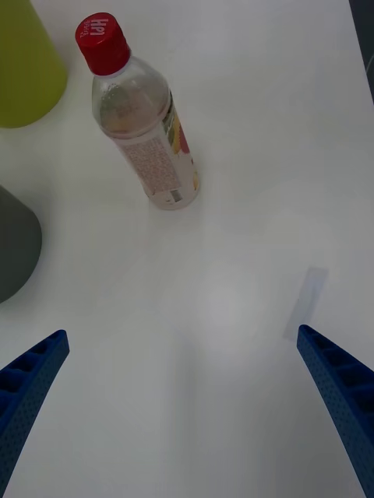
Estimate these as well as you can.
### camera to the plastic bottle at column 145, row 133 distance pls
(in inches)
9.7 in or so.

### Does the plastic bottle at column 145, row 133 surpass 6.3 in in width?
No

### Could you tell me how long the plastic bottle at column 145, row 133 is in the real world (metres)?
Maybe 0.199 m.

